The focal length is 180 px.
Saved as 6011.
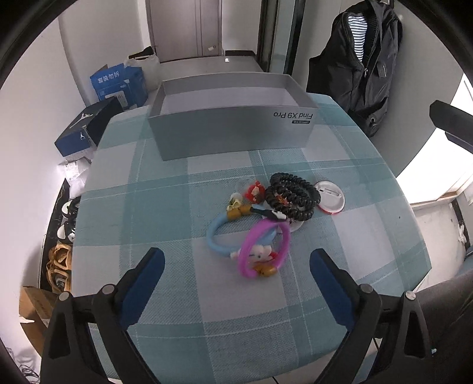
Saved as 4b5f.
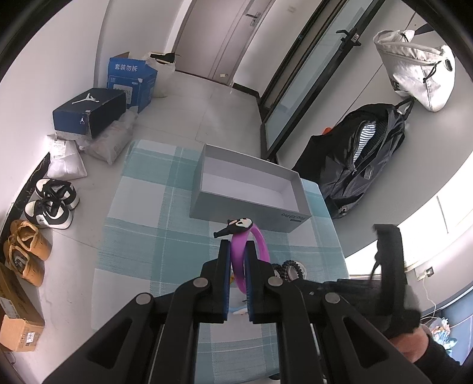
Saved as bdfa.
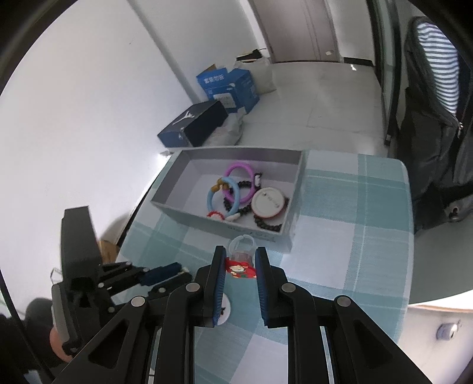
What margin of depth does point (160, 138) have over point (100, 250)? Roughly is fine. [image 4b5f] About 31 inches further away.
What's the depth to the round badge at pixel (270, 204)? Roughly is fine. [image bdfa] I'd say 8 inches.
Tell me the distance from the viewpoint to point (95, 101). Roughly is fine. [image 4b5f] About 23 inches from the camera.
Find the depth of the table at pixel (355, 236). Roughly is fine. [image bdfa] I'd estimate 7 inches.
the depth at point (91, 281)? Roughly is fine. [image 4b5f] 16 inches from the camera.
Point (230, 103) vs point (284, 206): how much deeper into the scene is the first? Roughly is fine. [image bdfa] About 36 inches further away.
